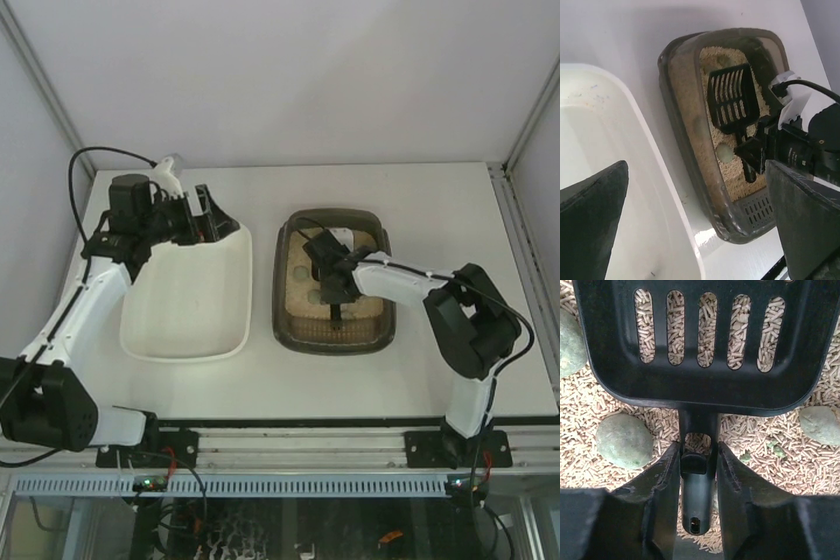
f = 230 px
Input: I'd like the distance from the camera to the white tray at pixel 567,131.
a: 22.5 cm b: 16.0 cm c: 31.7 cm
Output: c
Input: Would the litter at pixel 724,152 remain out ahead of the end effector after it moves 11 cm forward?
a: Yes b: No
Output: a
Input: The white tray at pixel 567,131 - right of the hand or not?
a: No b: Yes
Output: a
Input: Please say if the litter at pixel 724,152 is on the left or right of the tool.
a: right b: left
Output: a
